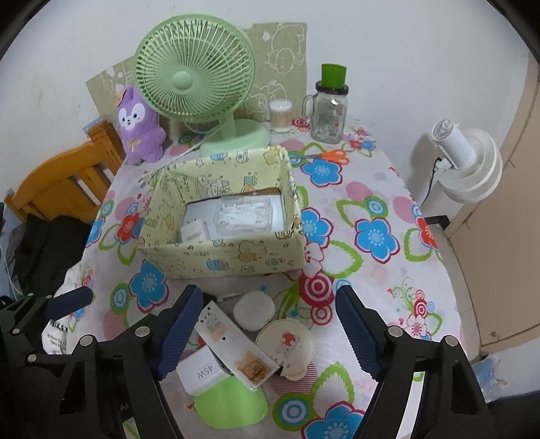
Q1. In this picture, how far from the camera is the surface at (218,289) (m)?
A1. 0.284

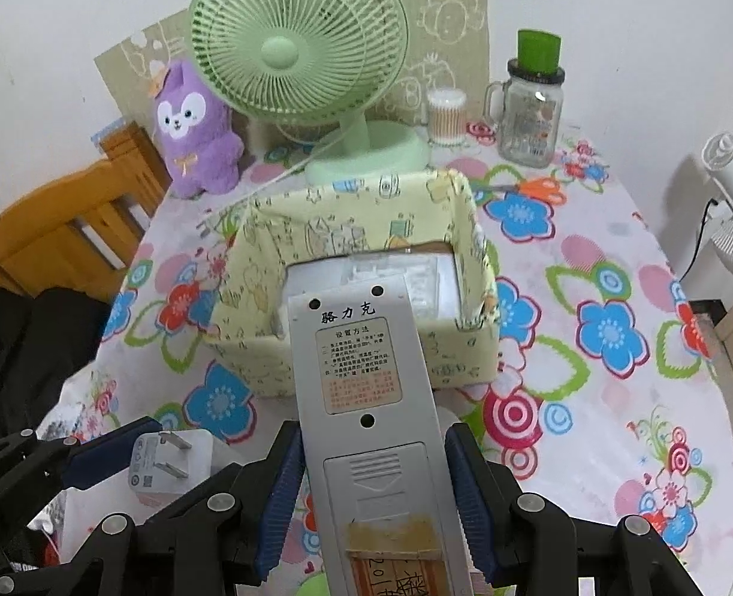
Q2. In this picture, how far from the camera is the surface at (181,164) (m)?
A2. 0.478

